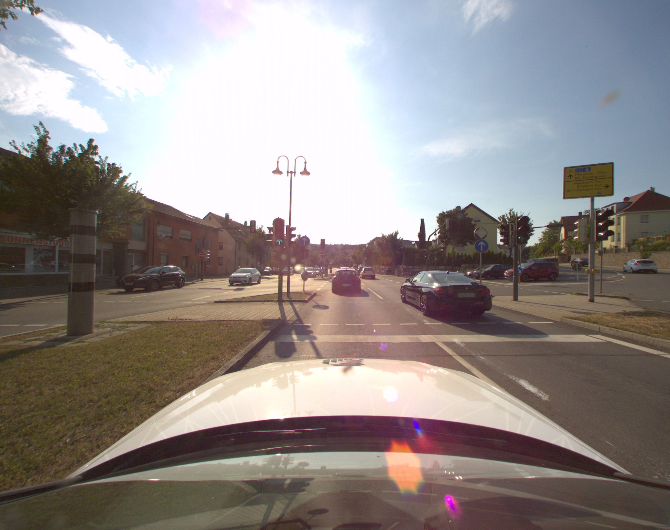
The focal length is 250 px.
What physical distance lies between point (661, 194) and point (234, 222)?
76487 mm

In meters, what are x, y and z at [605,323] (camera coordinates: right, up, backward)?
(6.18, -1.38, -5.83)

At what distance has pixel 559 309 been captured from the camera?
830 centimetres

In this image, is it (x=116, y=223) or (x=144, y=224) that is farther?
(x=144, y=224)

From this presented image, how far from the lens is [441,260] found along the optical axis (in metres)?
37.9

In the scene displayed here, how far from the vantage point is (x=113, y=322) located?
639 centimetres

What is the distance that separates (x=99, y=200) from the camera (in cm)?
1434

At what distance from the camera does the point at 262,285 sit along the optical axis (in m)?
20.7

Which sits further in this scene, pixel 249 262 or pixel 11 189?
pixel 249 262

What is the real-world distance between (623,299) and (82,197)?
25.9 metres

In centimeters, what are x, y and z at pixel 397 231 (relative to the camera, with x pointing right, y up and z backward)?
(982, 543, -4281)

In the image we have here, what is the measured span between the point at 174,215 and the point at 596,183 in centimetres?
3413

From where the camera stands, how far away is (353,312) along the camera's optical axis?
827 cm

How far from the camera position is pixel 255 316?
7724mm

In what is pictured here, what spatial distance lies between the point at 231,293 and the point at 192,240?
22068 millimetres

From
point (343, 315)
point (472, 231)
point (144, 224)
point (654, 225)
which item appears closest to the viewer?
point (343, 315)

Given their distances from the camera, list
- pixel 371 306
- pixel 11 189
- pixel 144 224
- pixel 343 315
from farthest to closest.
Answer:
pixel 144 224 > pixel 11 189 > pixel 371 306 > pixel 343 315

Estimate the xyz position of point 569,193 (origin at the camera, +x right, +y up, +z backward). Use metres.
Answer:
(9.08, 2.72, -9.92)

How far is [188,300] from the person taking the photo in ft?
38.7

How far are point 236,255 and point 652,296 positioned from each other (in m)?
45.7

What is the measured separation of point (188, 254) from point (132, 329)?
29.4 m

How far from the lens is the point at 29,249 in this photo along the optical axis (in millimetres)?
15994

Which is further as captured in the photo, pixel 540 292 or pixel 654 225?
pixel 654 225
